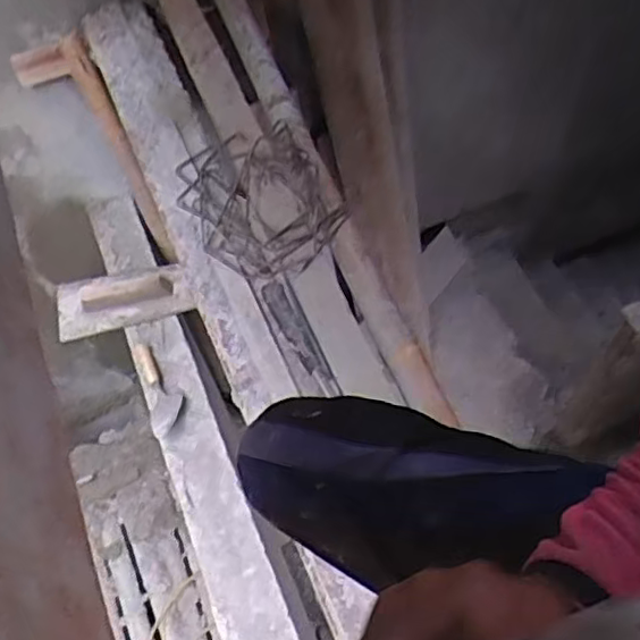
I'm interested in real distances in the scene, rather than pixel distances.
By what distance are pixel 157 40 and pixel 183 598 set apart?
61.25 inches

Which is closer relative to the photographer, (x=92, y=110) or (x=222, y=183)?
(x=222, y=183)

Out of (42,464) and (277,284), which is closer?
(42,464)

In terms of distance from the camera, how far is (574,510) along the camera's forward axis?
1.314ft

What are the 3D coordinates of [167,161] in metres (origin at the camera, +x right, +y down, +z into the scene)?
(-0.265, -0.275, 1.221)

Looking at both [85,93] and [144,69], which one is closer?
[144,69]

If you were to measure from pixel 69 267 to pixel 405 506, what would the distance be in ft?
5.281

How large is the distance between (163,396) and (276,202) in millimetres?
608

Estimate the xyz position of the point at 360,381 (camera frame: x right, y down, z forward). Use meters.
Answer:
(0.060, 0.092, 1.044)

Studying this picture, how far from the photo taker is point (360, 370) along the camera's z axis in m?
1.045

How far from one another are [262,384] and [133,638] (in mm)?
1381

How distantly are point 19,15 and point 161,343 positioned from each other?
746 millimetres

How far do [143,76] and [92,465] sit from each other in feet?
4.685

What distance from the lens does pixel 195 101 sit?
129.4cm

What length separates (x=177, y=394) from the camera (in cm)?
161.1

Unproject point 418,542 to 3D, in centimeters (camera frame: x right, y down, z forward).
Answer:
(7.3, 16.5, 51.7)

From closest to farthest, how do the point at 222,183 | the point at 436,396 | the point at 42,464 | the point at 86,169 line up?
the point at 42,464 < the point at 436,396 < the point at 222,183 < the point at 86,169

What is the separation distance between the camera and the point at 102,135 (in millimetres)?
1609

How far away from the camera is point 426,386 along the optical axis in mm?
1053

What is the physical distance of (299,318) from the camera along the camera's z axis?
1.071m

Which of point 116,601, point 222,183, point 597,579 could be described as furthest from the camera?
point 116,601

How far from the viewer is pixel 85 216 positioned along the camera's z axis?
1809mm

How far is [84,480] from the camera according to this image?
88.38 inches
